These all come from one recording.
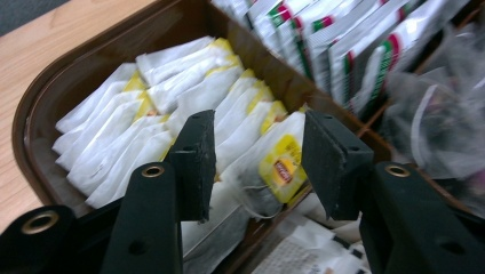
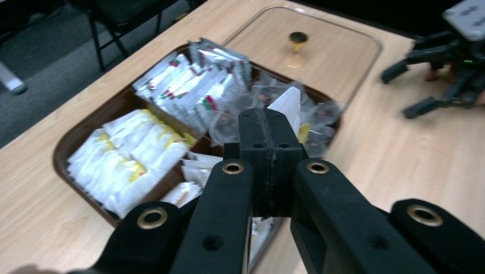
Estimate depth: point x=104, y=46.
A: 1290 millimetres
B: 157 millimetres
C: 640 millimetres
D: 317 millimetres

A

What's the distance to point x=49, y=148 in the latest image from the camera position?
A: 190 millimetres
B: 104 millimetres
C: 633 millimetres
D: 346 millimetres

D

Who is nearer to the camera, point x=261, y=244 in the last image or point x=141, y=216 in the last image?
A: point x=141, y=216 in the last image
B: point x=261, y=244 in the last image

A

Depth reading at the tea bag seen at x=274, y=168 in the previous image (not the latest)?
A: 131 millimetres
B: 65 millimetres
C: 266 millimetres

A

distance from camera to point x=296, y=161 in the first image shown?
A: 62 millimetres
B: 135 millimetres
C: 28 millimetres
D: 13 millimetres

B

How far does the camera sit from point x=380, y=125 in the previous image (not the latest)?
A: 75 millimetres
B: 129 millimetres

B

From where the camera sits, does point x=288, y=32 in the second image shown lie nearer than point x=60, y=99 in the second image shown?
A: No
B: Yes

B

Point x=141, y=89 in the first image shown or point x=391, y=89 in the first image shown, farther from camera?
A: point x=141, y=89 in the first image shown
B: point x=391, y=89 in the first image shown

A

